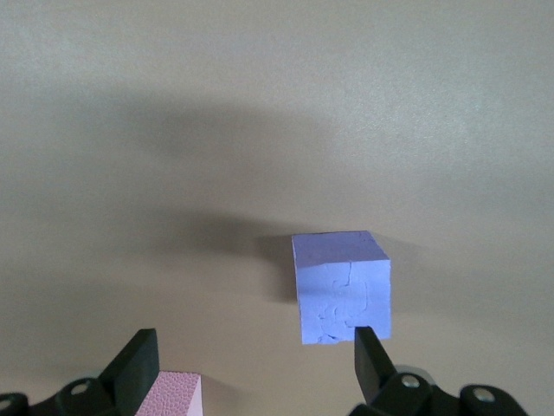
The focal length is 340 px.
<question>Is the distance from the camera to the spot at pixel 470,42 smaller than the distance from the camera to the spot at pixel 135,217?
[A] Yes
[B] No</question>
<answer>[A]</answer>
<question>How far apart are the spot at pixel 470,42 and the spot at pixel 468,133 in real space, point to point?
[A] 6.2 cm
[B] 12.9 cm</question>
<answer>[A]</answer>
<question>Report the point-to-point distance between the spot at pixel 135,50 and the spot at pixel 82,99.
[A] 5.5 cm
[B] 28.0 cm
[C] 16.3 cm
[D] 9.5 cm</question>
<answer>[A]</answer>
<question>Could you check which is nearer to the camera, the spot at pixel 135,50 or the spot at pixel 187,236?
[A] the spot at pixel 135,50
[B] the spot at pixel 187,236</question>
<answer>[A]</answer>
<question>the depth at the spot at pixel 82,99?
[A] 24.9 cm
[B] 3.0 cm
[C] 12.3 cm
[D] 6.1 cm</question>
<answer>[A]</answer>
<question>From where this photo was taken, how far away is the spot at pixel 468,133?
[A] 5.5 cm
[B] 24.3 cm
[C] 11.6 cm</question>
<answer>[B]</answer>
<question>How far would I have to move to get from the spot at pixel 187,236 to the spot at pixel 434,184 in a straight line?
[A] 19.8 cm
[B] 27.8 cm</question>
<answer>[A]</answer>
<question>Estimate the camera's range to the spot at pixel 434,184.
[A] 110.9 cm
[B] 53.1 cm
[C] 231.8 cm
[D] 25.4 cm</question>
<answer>[D]</answer>
